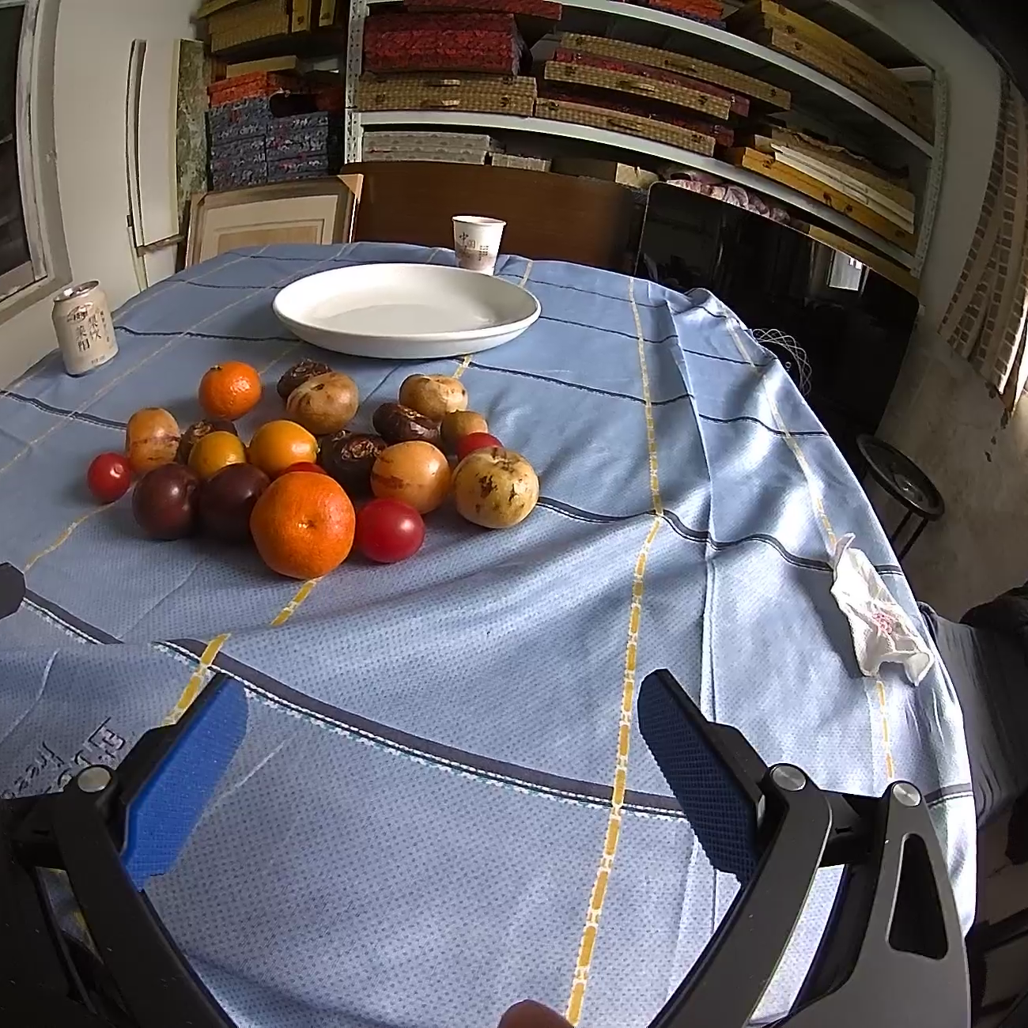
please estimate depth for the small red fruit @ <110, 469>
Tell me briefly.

I'd say 0.241 m.

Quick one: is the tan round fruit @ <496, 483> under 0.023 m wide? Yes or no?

no

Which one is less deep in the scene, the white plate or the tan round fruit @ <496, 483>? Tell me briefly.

The tan round fruit is the nearer one.

